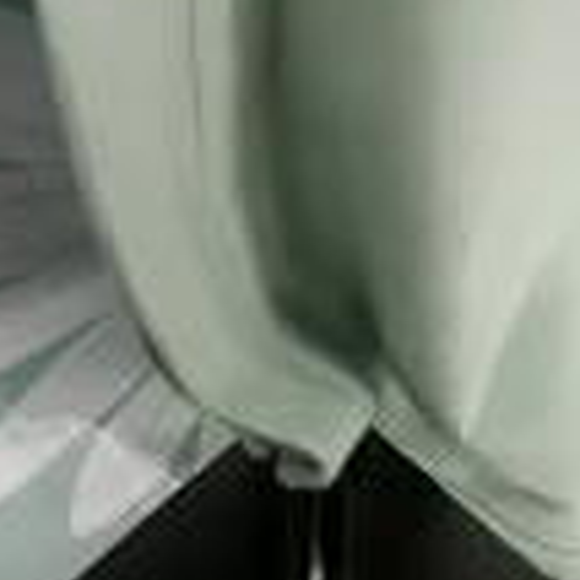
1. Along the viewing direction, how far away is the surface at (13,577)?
Roughly 0.178m.
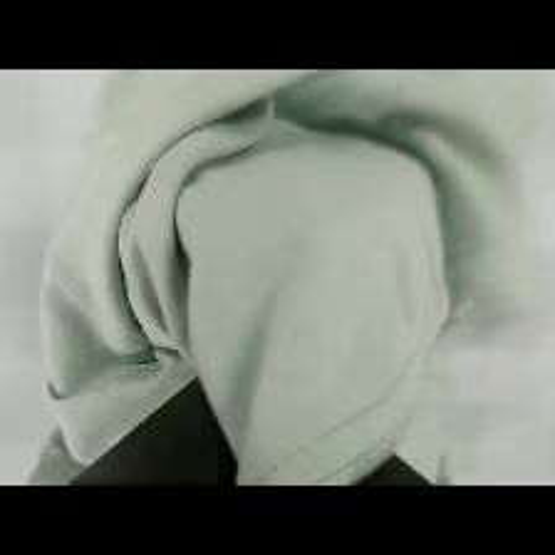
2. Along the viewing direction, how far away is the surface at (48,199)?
Roughly 0.300m.
